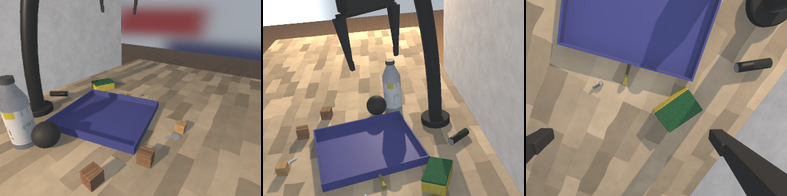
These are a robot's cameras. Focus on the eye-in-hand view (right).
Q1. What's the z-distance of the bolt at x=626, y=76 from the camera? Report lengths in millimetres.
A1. Its depth is about 392 millimetres.

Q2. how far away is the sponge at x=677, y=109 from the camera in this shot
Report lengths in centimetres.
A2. Its depth is about 39.4 centimetres.

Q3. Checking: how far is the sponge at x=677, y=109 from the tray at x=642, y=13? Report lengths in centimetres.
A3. My estimate is 20.1 centimetres.

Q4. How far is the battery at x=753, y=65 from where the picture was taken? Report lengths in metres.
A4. The depth is 0.401 metres.

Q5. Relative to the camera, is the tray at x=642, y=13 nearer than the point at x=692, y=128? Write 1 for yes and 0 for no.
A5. 1

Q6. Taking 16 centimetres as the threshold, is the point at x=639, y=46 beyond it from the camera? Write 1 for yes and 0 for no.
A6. 1

